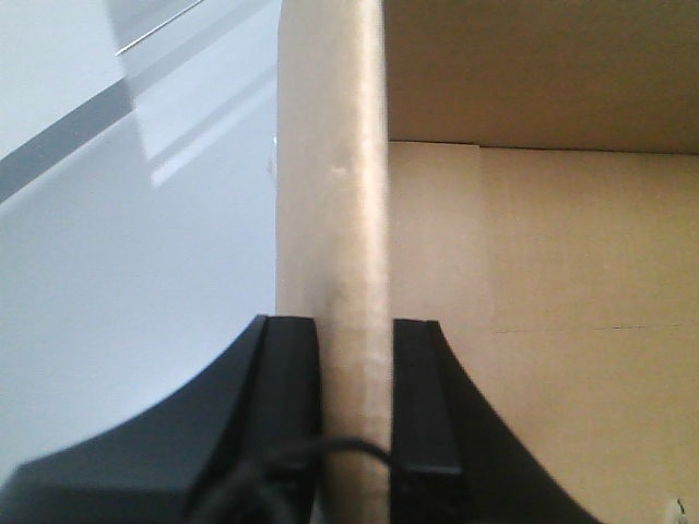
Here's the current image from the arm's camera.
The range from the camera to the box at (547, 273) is 34.5 cm.
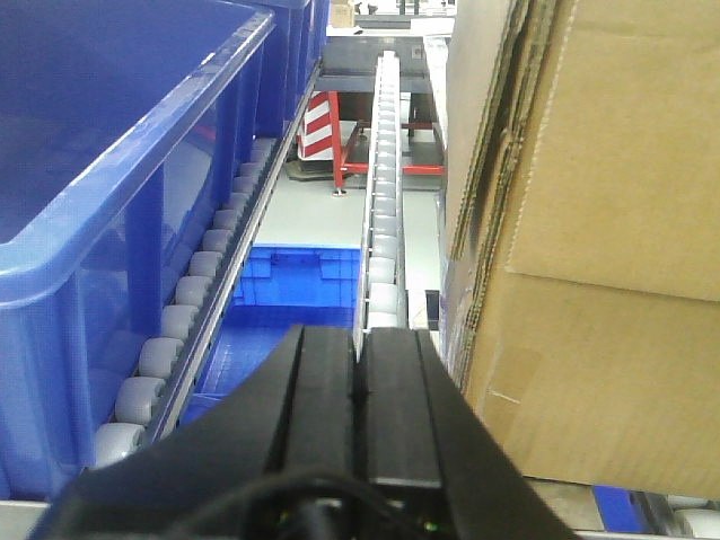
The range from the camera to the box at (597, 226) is 19.8 cm.
